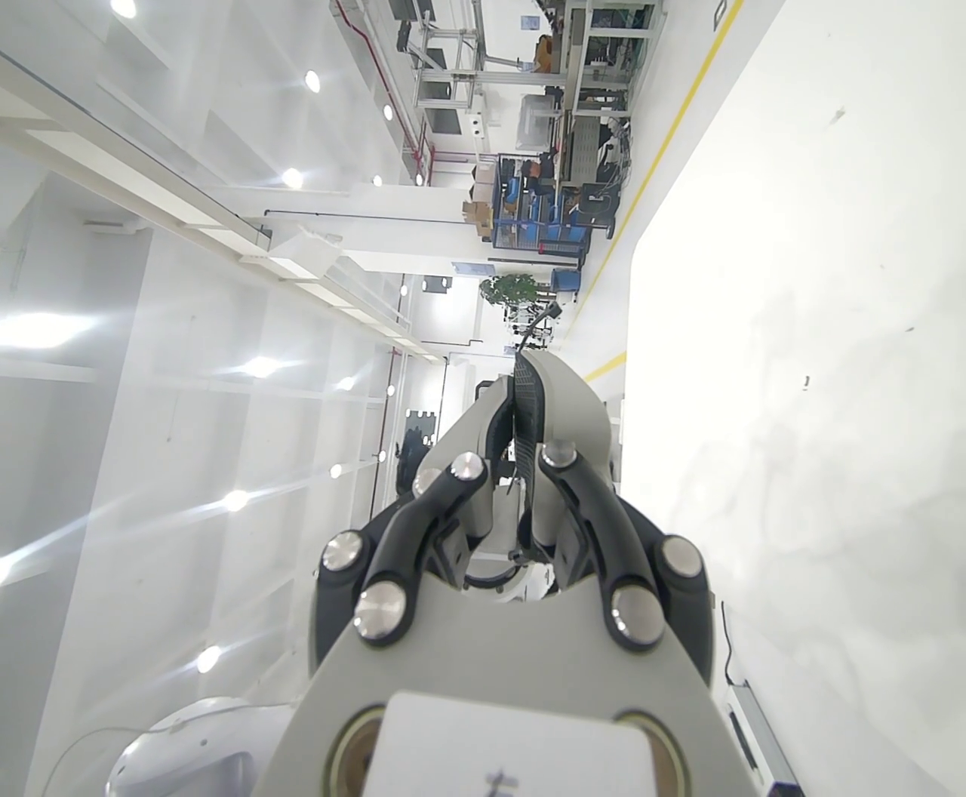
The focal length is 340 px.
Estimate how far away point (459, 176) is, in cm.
754.8
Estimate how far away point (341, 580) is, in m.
0.067
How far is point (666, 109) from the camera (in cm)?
246.8
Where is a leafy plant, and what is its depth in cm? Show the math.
Pixel: (511, 289)
Edges: (480, 290), (537, 290)
Apparent size = 537 - 480 = 57 px
Real size: about 102.0 cm
Depth = focal length * real size / apparent size = 340 * 102.0 / 57 = 608.4 cm
